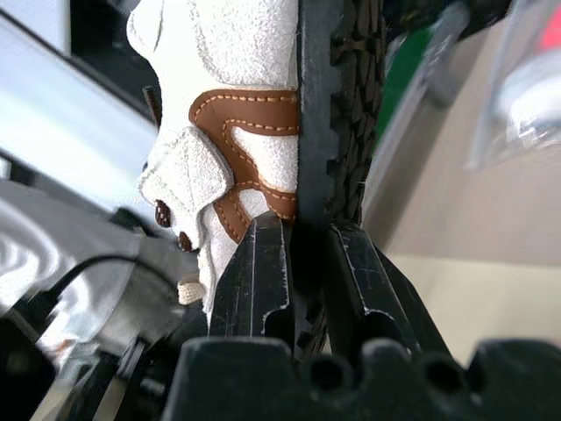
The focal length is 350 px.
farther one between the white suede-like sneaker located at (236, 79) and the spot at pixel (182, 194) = spot at pixel (182, 194)
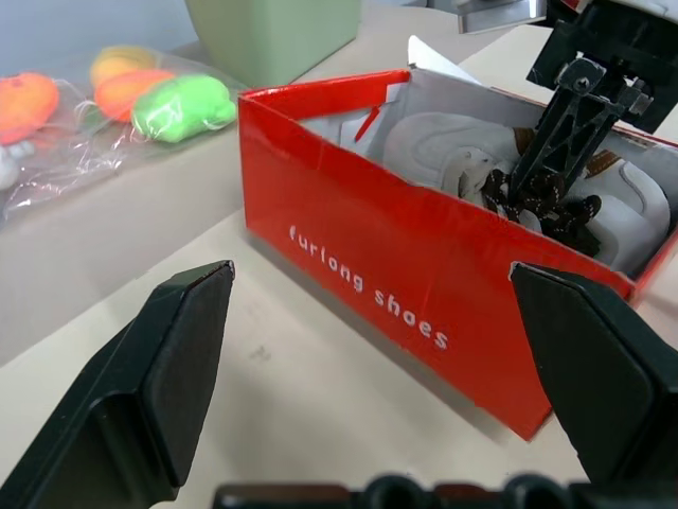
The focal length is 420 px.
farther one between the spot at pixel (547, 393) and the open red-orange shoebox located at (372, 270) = open red-orange shoebox located at (372, 270)
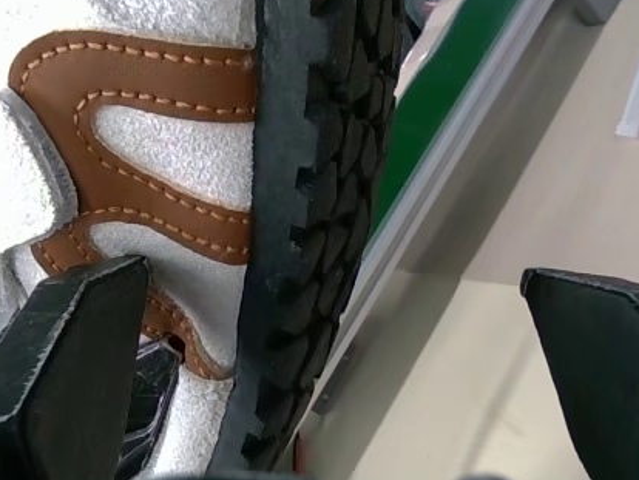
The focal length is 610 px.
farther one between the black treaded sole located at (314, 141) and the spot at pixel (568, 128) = spot at pixel (568, 128)
